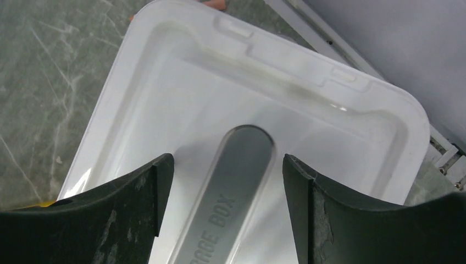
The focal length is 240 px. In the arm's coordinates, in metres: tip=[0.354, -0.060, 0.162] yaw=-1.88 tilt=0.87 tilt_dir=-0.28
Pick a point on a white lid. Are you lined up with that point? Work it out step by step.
White lid: pixel (207, 76)
Spot straight below the gripper: (228, 160)
Error right in the picture: about -0.013 m
Error up in the picture: about 0.053 m
Picture right, in the arm's axes = (cos(yaw), sin(yaw)) = (cos(-1.88), sin(-1.88)) = (-0.304, -0.953)
Picture up, in the arm's axes = (-sin(yaw), cos(yaw)) = (0.953, -0.304)
Move = error right * picture right + error up * picture up = -0.013 * (-0.304, -0.953) + 0.053 * (0.953, -0.304) = (0.054, -0.004) m
New position = tip + move = (0.354, -0.060) + (0.054, -0.004) = (0.408, -0.064) m
Length of the move = sqrt(0.054^2 + (-0.004)^2) = 0.054 m
Lined up (within 0.02 m)? 0.054 >= 0.02, so no
